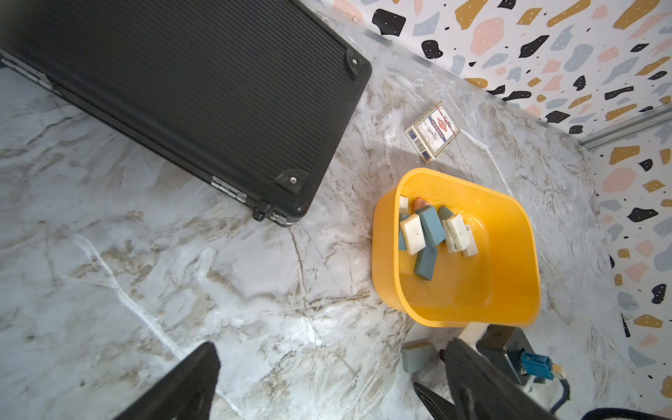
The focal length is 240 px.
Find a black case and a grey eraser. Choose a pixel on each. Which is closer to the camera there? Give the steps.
Black case: at (232, 85), depth ≈ 20.8 cm
Grey eraser: at (418, 355), depth ≈ 29.0 cm
Comparison: 20.8 < 29.0
Answer: black case
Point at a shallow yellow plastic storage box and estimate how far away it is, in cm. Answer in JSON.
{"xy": [484, 287], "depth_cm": 36.1}
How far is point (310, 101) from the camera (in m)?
0.23
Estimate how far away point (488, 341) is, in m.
0.20
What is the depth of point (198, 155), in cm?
19.0
